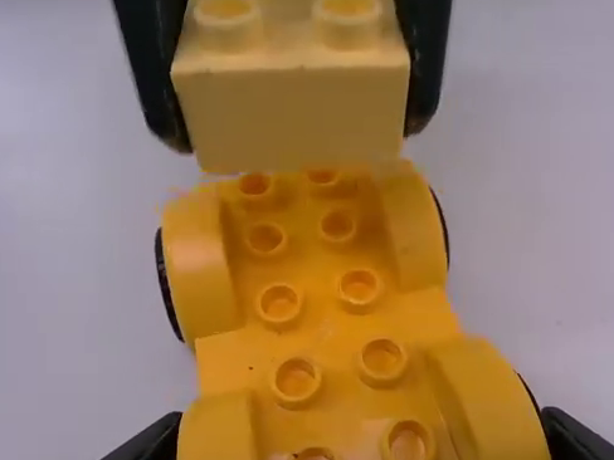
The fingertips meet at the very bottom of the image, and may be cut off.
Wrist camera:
The pale yellow brick near <303, 116> — how much sideways and how much up or down to line up? [cm]
0.9 centimetres to the left and 6.0 centimetres up
Which way should you move, and how far in each direction, so you point directly at the round studs near <298, 382>? [cm]
1.2 centimetres to the left and 1.6 centimetres up
